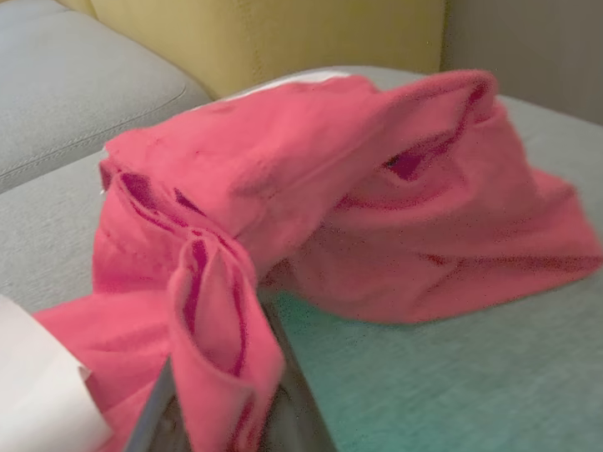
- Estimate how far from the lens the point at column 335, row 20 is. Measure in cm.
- 49.7 centimetres
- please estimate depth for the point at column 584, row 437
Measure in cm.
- 11.8 centimetres
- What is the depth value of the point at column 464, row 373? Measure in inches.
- 5.3 inches
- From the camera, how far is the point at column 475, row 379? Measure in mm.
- 133 millimetres
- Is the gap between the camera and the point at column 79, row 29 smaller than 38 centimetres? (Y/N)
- N
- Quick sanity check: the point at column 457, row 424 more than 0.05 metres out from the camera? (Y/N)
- Y
